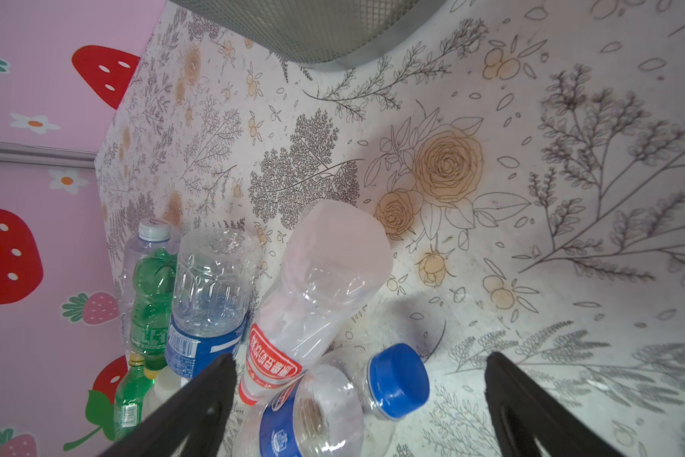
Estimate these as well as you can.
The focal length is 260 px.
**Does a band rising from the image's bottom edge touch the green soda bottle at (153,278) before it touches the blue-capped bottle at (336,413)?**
no

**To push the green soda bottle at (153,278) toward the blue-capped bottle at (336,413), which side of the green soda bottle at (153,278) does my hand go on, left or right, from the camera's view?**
left

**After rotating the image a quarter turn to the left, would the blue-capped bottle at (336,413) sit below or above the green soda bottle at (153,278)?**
above

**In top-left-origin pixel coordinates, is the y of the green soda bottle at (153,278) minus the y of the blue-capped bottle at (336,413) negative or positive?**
negative

